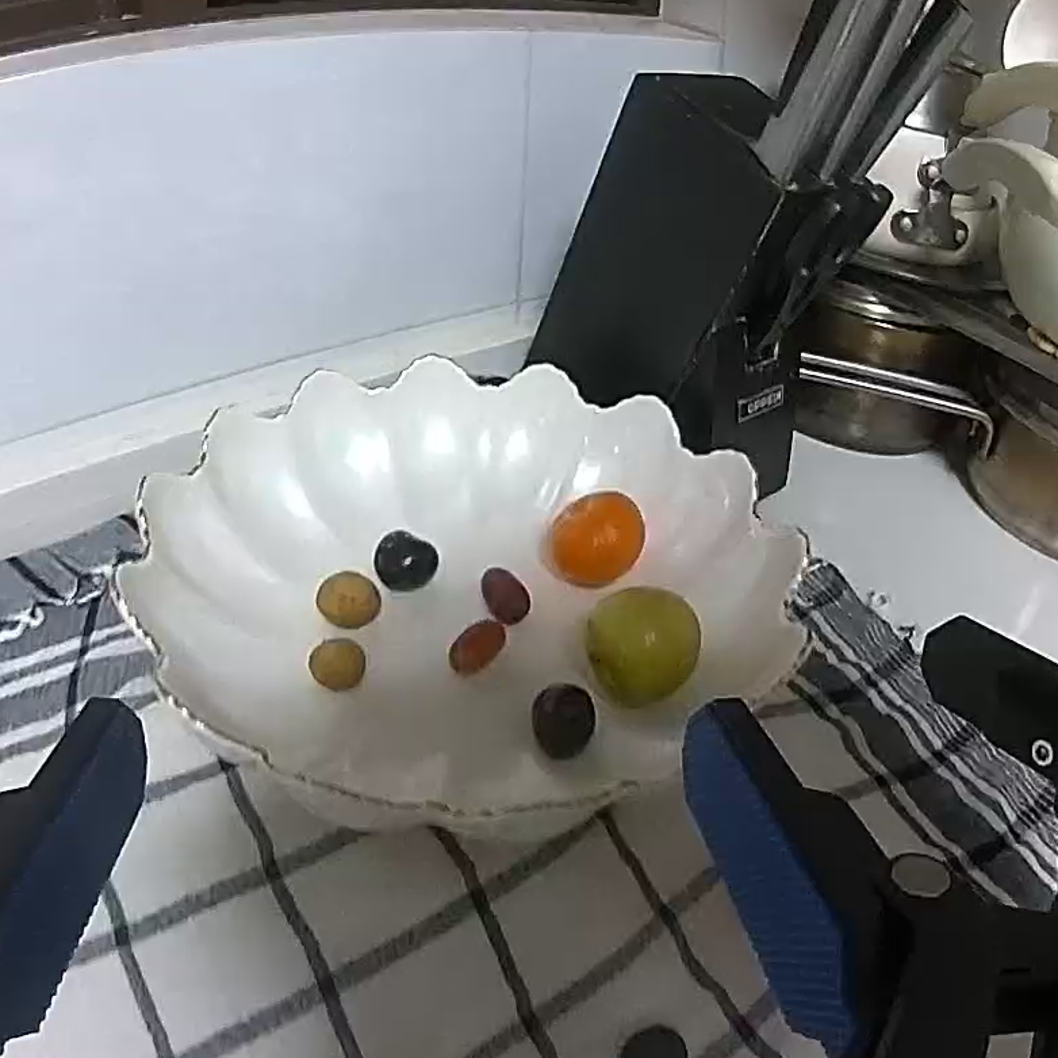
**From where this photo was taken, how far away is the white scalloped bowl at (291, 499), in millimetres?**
417

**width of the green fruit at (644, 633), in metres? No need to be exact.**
0.05

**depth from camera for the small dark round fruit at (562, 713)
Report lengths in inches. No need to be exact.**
12

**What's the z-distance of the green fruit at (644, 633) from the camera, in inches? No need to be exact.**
12

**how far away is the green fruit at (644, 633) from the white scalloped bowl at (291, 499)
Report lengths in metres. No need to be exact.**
0.19

